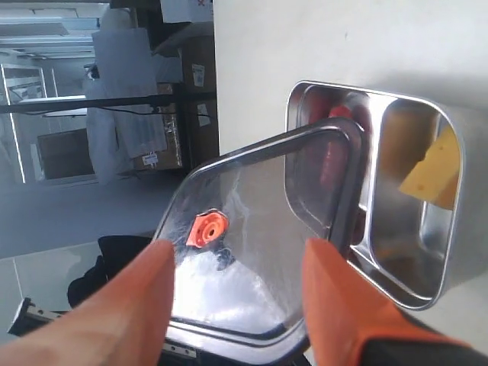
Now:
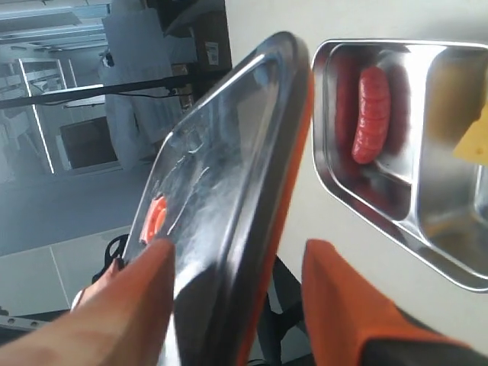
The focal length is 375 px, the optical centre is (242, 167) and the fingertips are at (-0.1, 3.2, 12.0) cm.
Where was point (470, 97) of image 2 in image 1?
[418, 141]
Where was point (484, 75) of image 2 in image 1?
[431, 122]
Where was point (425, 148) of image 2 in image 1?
[378, 181]
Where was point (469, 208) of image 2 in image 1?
[415, 237]
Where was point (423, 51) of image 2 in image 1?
[380, 99]
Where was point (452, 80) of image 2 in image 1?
[403, 126]
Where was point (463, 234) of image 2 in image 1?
[409, 259]
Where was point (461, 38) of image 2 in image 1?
[409, 92]
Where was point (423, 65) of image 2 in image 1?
[379, 111]
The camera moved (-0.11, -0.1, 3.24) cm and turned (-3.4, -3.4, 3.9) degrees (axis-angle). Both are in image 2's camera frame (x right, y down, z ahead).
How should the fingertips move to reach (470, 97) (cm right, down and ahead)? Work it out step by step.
Same point in image 1: (418, 141)
Lens distortion: small
With the camera's turn undone = (418, 141) rotated by (3.4, 3.4, -3.9) degrees = (444, 104)
Disparity in x = 444 - 470 = -26 px
Pixels from centre = 444 - 242 = 202 px
Depth = (focal length × move right - pixels from centre × move ahead) / disparity = (375 × (-0.11) - 202 × 3.24) / (-26) = (-41.25 - 654.48) / (-26) = -695.73 / (-26) = 26.8 cm
Right of the camera ≈ 16.1 cm
Down from the camera ≈ -4.9 cm
From the fingertips = (right, down, depth) - fingertips = (16.1, -4.9, 26.8) - (-0.1, 3.2, 12.0) = (16.2, -8.1, 14.8) cm
If I closed now, would that point be between the fingertips? no
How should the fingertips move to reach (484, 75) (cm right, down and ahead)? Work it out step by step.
Same point in image 1: (431, 122)
Lens distortion: small
With the camera's turn undone = (431, 122) rotated by (3.4, 3.4, -3.9) degrees = (457, 83)
Disparity in x = 457 - 484 = -27 px
Pixels from centre = 457 - 242 = 215 px
Depth = (focal length × move right - pixels from centre × move ahead) / disparity = (375 × (-0.11) - 215 × 3.24) / (-27) = (-41.25 - 696.6) / (-27) = -737.85 / (-27) = 27.3 cm
Right of the camera ≈ 17.4 cm
Down from the camera ≈ -6.6 cm
From the fingertips = (right, down, depth) - fingertips = (17.4, -6.6, 27.3) - (-0.1, 3.2, 12.0) = (17.5, -9.8, 15.3) cm
If I closed now, would that point be between the fingertips? no
